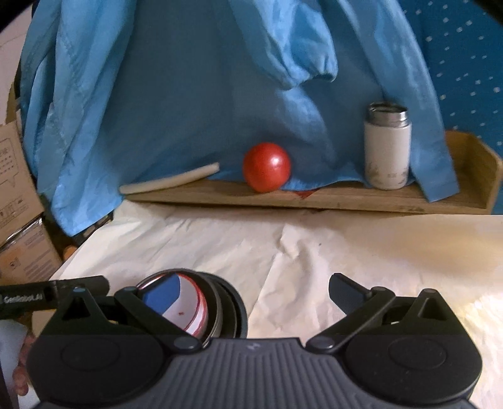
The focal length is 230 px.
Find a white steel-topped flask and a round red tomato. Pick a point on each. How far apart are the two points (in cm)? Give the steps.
White steel-topped flask: at (388, 146), depth ≈ 24.3 cm
Round red tomato: at (266, 167), depth ≈ 30.8 cm
Gap in the image plane ≈ 15.1 cm
Depth gap = 30.8 - 24.3 = 6.5 cm
Straight-line distance = sqrt(gap in the image plane^2 + depth gap^2) = sqrt(15.1^2 + 6.5^2) = 16.4 cm
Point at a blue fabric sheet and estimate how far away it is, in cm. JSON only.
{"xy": [189, 94], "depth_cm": 34.2}
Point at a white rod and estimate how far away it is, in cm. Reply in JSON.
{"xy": [170, 182], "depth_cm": 41.8}
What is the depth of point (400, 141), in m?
0.233
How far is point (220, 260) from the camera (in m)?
0.342
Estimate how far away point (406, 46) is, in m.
0.177
